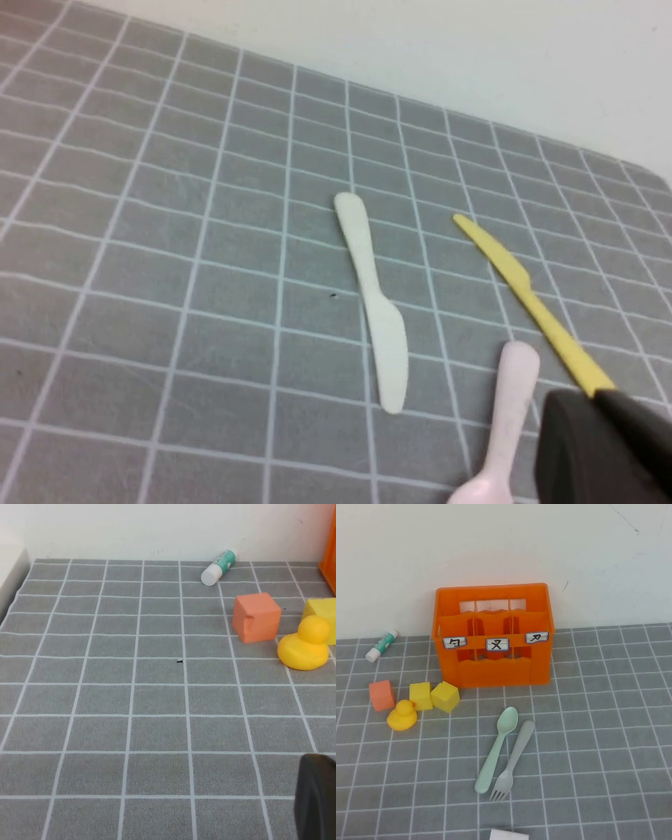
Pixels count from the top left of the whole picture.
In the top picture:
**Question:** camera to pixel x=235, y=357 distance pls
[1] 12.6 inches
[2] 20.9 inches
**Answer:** 1

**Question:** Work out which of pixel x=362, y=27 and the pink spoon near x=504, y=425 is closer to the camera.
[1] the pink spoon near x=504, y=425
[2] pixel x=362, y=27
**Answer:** 1

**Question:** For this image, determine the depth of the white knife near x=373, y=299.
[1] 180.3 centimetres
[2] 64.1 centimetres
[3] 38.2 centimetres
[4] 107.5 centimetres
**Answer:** 3

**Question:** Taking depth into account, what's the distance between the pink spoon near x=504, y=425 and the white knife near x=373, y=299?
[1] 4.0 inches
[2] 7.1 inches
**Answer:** 1

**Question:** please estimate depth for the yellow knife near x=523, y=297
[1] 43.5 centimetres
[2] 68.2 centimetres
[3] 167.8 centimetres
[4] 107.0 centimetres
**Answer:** 1

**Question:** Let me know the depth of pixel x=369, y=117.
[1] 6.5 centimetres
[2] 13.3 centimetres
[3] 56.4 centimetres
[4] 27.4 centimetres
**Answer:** 3

